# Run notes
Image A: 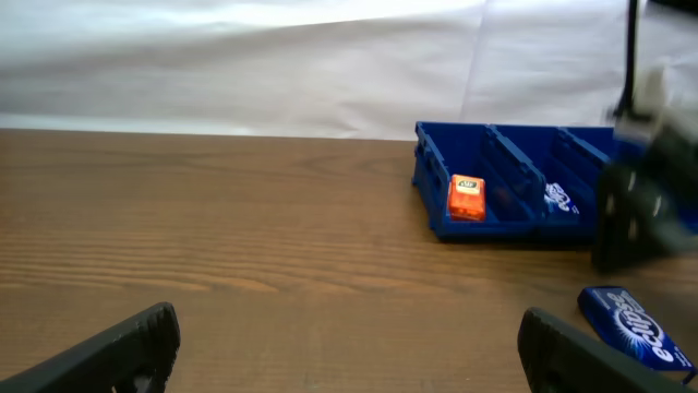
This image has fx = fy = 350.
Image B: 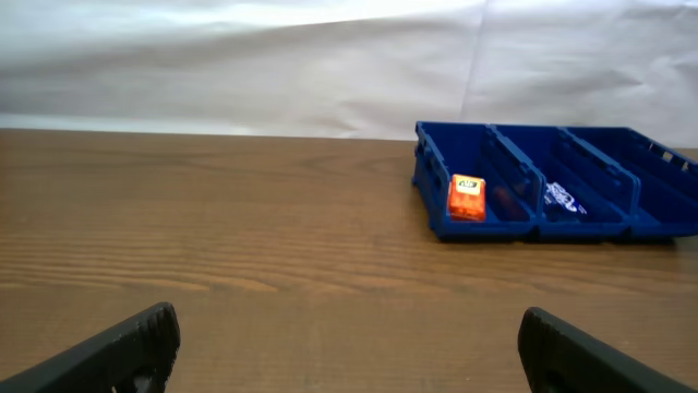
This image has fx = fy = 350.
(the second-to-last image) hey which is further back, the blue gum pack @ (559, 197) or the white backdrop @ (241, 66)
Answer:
The white backdrop sits farther back.
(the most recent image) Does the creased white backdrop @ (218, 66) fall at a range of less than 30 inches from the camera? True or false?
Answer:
true
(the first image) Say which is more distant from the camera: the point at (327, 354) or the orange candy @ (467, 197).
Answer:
The orange candy @ (467, 197).
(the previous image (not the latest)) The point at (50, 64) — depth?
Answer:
It's roughly 22.0 inches from the lens.
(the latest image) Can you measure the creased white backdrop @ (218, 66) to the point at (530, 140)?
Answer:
Just about 18.9 inches.
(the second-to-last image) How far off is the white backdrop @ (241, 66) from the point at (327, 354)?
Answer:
That's roughly 18.1 inches.
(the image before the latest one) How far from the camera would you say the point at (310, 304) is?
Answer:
I'd say 12.4 inches.
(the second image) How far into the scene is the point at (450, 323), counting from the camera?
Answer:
Around 11.8 inches.
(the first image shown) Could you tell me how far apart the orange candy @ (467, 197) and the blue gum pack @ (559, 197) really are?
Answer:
I'd say 4.9 inches.
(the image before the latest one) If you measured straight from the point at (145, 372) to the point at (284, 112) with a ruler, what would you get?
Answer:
Estimated: 21.4 inches.
